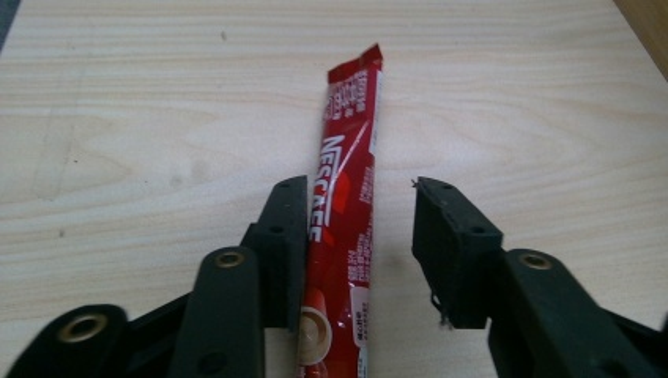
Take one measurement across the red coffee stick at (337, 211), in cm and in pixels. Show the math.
Physical size ~ 1.6 cm
Endpoints: (312, 210), (370, 213)
Size in the image = sqrt((370 - 312)**2 + (213 - 210)**2) = 58 px
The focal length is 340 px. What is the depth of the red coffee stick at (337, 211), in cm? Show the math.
Distance from the camera = focal length * physical size / size in the image = 340 * 1.6 / 58 = 9.4 cm
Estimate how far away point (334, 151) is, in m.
0.101
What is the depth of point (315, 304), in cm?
8.5
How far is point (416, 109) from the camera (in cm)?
14.2
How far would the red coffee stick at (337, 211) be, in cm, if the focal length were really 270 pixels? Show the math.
Distance from the camera = focal length * physical size / size in the image = 270 * 1.6 / 58 = 7.4 cm
